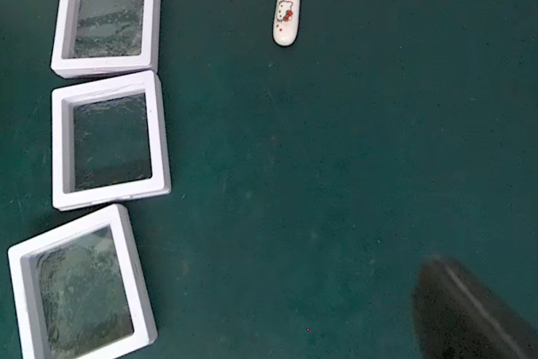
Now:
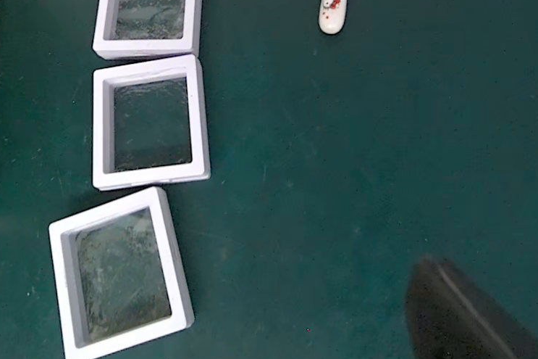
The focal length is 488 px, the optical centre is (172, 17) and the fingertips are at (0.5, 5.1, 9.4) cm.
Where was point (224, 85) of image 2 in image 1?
[182, 100]
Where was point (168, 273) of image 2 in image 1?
[131, 290]
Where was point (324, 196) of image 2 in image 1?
[282, 205]
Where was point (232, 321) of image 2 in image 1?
[195, 334]
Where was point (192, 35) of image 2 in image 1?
[150, 51]
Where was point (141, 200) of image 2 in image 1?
[102, 218]
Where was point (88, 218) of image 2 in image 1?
[49, 239]
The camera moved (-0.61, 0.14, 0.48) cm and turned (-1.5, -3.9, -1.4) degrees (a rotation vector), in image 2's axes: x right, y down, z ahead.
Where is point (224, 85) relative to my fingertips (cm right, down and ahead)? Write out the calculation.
In image 1: (182, 100)
Lens distortion: small, but non-square pixels can throw off triangulation
Depth by eye ≈ 32.3 cm
Right of the camera ≈ 3.4 cm
Down from the camera ≈ 4.2 cm
Offset = (right, down, depth) - fingertips = (3.4, 4.2, 32.3) - (0.5, 5.1, 9.4) = (2.9, -0.9, 22.9) cm
Between the fingers? no
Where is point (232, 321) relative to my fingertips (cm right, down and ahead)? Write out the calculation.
In image 1: (195, 334)
Lens distortion: small, but non-square pixels can throw off triangulation
Depth by eye ≈ 27.2 cm
Right of the camera ≈ 3.3 cm
Down from the camera ≈ 15.8 cm
Offset = (right, down, depth) - fingertips = (3.3, 15.8, 27.2) - (0.5, 5.1, 9.4) = (2.8, 10.7, 17.8) cm
Between the fingers? no
